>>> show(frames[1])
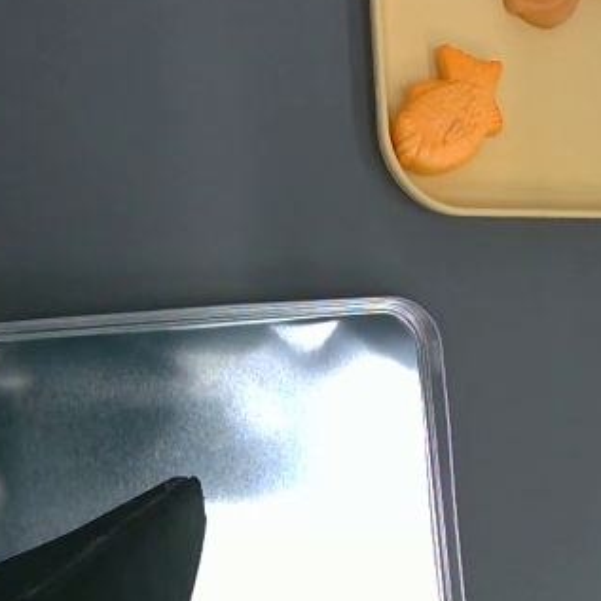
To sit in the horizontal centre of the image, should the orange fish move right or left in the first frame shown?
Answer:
left
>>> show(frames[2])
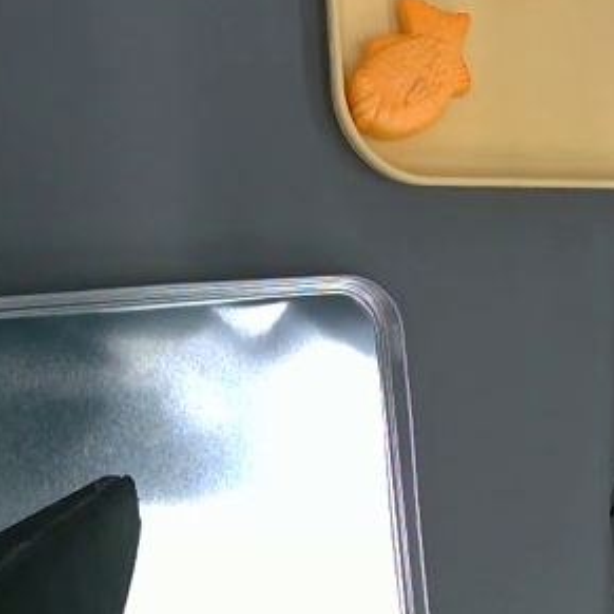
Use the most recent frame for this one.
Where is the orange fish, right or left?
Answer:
right
